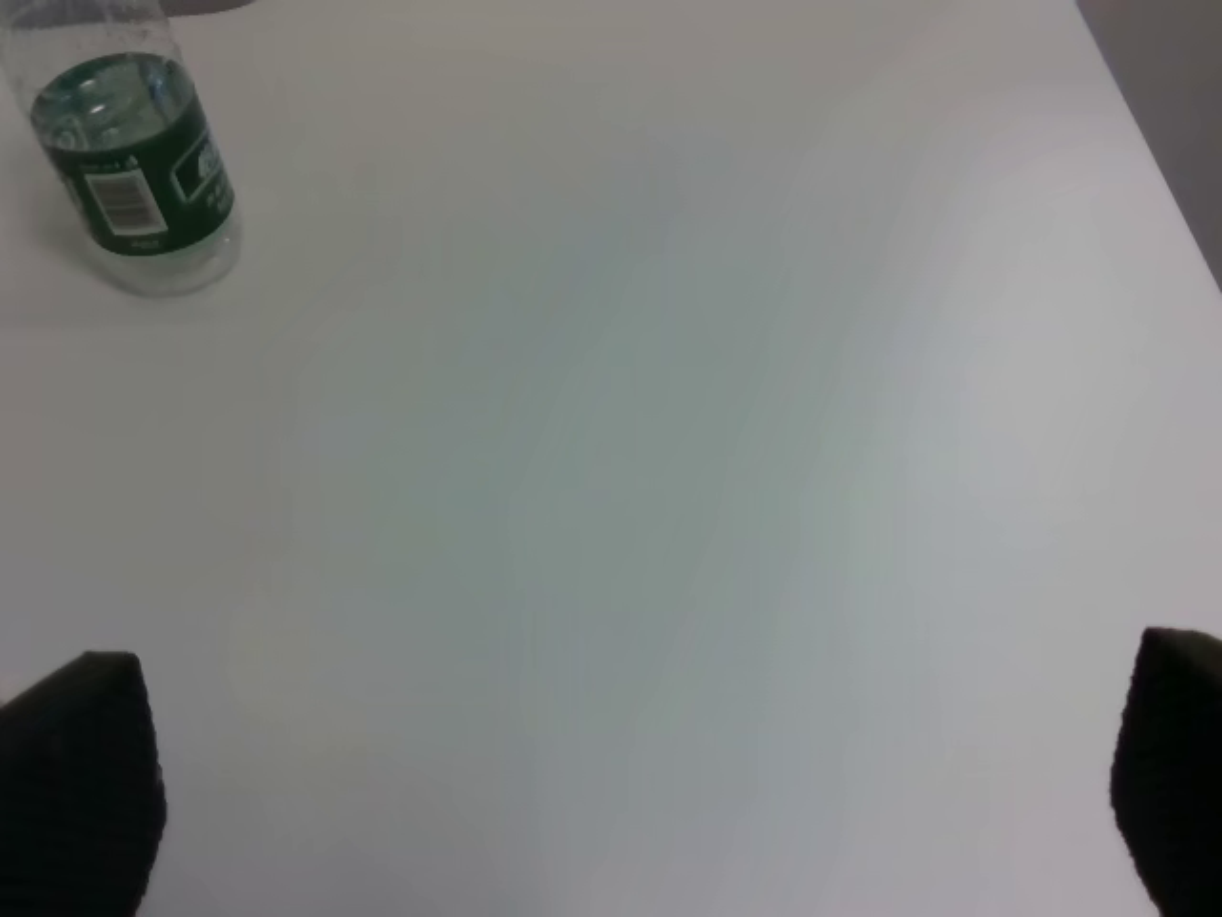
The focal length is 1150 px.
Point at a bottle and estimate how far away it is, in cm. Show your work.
Location: (96, 71)
Edge pixels: (52, 164), (199, 105)
Apparent span = sqrt((199 - 52)^2 + (164 - 105)^2) = 158 px
Physical span: about 5.4 cm
Depth = focal length * physical span / apparent span = 1150 * 5.4 / 158 = 39.3 cm
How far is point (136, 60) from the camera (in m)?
0.389
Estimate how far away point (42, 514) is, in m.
0.388
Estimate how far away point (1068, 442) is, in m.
0.395
